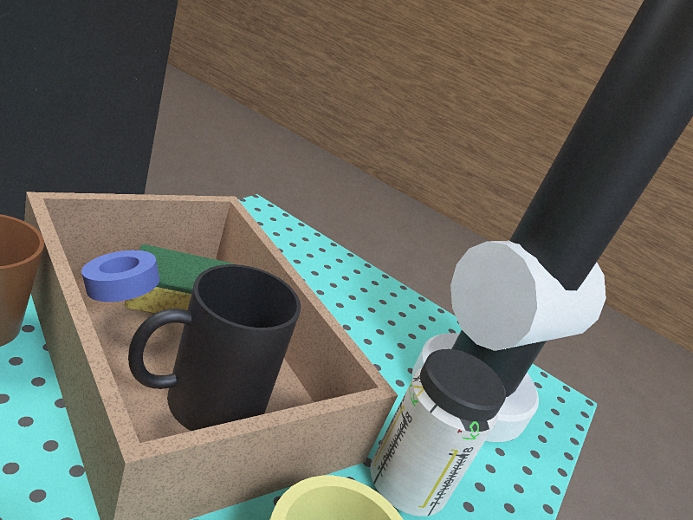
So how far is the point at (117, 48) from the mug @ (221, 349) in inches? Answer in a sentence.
The actual distance between the point at (117, 48) and the mug @ (221, 349) is close to 21.9 inches.
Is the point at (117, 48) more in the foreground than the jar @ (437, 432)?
No.
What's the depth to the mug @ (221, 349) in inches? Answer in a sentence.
Along the camera's viewing axis, the mug @ (221, 349) is 15.9 inches out.
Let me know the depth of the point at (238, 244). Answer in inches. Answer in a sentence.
As far as I can tell, the point at (238, 244) is 24.0 inches from the camera.
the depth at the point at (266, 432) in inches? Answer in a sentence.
The image puts the point at (266, 432) at a depth of 14.8 inches.
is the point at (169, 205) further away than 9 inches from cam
Yes.
